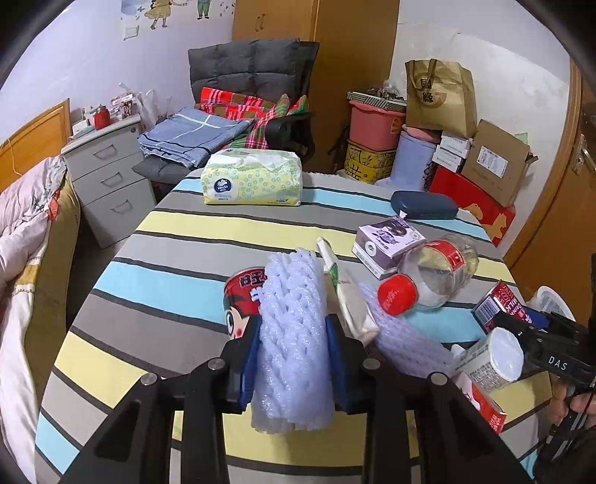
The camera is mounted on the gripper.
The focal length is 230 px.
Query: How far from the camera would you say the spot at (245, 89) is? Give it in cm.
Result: Close to 59.3 cm.
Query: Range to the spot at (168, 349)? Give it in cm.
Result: Roughly 15.2 cm.
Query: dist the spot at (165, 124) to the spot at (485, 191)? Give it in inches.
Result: Around 46.6 in.
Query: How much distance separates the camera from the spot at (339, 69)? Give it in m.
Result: The camera is 0.688 m from the spot at (339, 69).
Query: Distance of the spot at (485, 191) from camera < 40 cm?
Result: Nope.
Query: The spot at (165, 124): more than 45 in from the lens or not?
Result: Nope.
